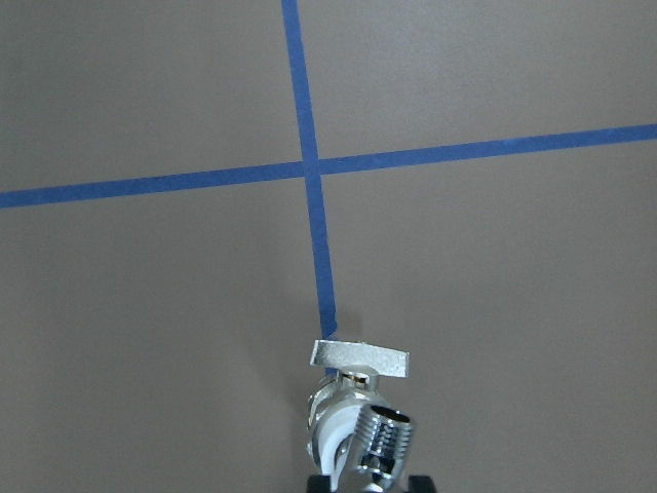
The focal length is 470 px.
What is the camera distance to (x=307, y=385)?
0.28 m

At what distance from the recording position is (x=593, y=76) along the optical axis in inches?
12.06

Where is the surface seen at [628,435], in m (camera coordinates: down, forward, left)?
(0.115, 0.282, -0.180)

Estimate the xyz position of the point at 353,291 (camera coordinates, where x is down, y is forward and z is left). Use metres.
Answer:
(0.028, 0.286, -0.015)

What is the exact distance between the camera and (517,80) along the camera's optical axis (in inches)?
11.98

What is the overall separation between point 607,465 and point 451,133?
0.22 metres

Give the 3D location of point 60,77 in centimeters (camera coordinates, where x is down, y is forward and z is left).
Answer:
(-10.4, 29.5, 16.8)

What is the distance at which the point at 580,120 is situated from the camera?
0.993ft

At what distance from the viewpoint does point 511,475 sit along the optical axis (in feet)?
0.91

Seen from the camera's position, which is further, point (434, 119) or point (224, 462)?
point (434, 119)

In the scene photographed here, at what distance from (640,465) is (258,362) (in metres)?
0.24

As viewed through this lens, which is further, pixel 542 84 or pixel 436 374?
pixel 542 84

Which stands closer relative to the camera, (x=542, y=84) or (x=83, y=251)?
(x=83, y=251)

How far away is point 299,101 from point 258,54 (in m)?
0.04

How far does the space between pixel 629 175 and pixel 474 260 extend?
0.379 feet

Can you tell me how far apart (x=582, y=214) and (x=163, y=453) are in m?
0.29

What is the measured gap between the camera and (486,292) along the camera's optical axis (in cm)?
28.9

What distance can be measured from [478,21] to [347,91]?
0.10m

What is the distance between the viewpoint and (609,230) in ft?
0.97

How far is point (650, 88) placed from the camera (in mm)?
307

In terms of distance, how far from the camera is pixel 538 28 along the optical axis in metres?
0.31
